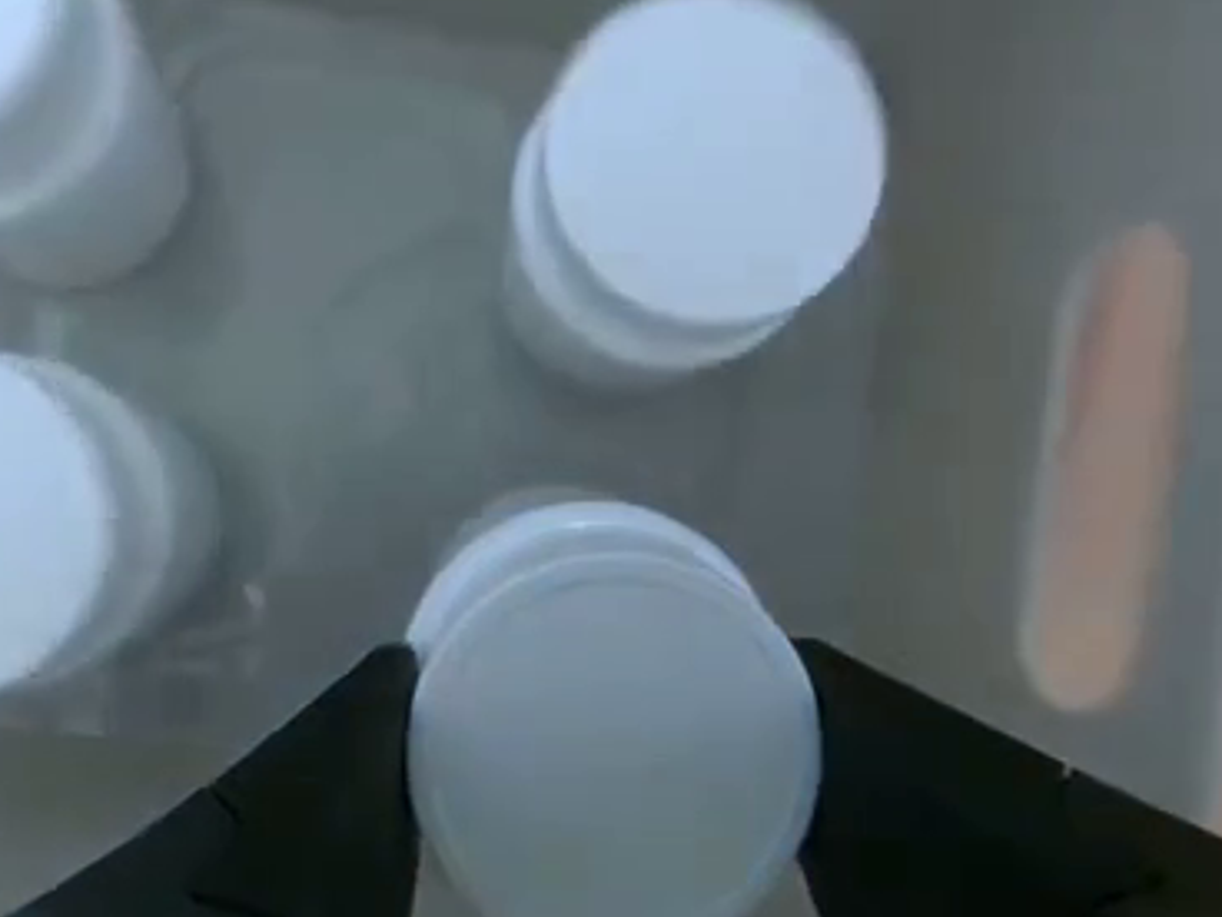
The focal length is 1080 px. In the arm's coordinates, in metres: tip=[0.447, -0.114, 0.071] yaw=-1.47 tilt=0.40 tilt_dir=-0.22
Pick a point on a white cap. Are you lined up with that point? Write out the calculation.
White cap: at (715, 134)
Going straight down, the gripper lands at: (589, 676)
Offset right in the image ~ 0.014 m
Offset up in the image ~ 0.056 m
Image right, in the arm's axes = (cos(yaw), sin(yaw)) = (cos(-1.47), sin(-1.47)) = (0.101, -0.995)
Image up, in the arm's axes = (-sin(yaw), cos(yaw)) = (0.995, 0.101)
Move = offset right * image right + offset up * image up = 0.014 * (0.101, -0.995) + 0.056 * (0.995, 0.101) = (0.057, -0.008) m
New position = tip + move = (0.447, -0.114) + (0.057, -0.008) = (0.504, -0.122) m
Distance to move = sqrt(0.057**2 + (-0.008)**2) = 0.058 m
Lined up (within 0.02 m)? 0.058 >= 0.02, so no
